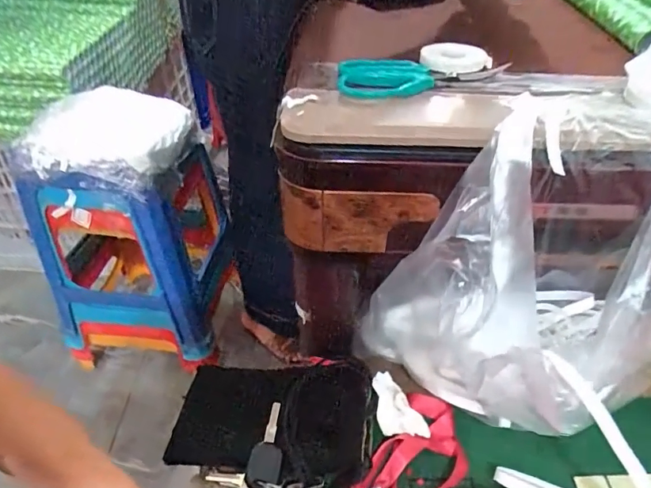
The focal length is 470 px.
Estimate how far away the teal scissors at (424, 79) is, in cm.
42.3
